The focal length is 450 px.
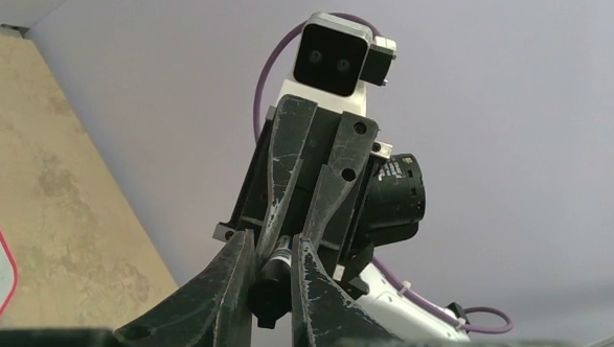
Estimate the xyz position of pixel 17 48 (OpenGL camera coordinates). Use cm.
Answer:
(-53.1, 22.9, -80.1)

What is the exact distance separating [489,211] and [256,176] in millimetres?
607

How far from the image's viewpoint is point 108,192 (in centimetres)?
82.3

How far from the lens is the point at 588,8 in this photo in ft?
2.29

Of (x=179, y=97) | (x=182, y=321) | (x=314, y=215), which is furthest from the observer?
(x=179, y=97)

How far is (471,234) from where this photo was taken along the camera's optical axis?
0.77 meters

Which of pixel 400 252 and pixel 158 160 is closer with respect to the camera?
pixel 400 252

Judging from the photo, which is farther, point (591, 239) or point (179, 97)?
point (179, 97)

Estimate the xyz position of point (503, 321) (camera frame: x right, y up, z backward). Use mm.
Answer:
(337, -254, -776)

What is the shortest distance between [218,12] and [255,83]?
14.7 centimetres

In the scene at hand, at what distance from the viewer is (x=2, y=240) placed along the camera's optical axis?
0.49 meters

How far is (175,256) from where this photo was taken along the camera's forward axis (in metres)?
0.88

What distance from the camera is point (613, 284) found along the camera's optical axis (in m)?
0.74

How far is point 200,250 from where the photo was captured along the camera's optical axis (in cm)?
87.0

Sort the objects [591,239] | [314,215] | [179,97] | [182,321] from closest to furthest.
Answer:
1. [182,321]
2. [314,215]
3. [591,239]
4. [179,97]

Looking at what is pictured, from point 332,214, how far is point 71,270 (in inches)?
22.45

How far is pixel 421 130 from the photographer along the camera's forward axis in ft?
2.52

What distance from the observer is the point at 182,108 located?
2.768 ft

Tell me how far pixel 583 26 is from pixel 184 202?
2.440 ft

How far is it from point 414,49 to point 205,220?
0.49 m

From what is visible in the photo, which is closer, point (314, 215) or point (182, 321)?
point (182, 321)

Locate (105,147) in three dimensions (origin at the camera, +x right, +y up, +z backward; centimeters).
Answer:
(-40.1, 5.1, -87.9)

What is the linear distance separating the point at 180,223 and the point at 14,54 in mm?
425
